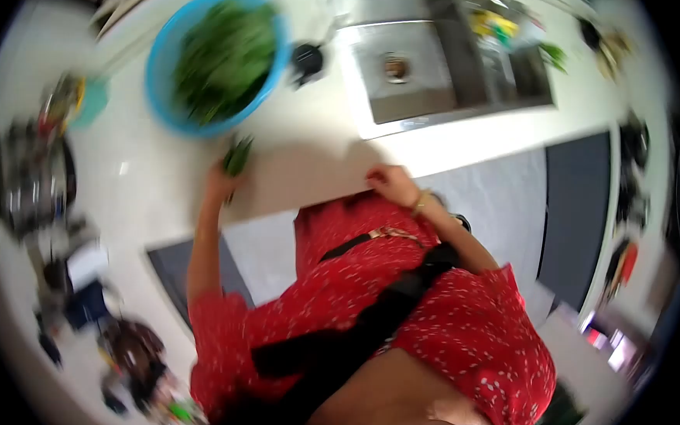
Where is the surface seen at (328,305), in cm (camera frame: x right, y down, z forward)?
(-1.1, 9.4, 22.7)

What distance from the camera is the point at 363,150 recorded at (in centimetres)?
52.4

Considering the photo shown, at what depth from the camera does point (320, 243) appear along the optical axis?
47.8 cm

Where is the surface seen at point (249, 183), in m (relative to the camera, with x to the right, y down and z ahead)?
(-0.209, -0.066, 0.519)

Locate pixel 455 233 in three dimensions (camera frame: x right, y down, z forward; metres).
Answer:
(0.192, 0.037, 0.363)

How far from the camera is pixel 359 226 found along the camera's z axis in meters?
0.485

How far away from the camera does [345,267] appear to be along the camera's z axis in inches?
10.26

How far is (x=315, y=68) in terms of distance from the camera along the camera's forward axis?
1.367 feet

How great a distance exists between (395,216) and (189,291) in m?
0.439

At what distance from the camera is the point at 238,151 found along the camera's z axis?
0.451 metres

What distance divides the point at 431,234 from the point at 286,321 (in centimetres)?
26.1

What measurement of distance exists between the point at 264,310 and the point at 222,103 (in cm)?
40.2

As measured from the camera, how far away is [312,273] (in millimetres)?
261

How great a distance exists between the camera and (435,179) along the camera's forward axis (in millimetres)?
1393

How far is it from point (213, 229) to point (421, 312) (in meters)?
0.376

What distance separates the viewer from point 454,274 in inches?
9.28
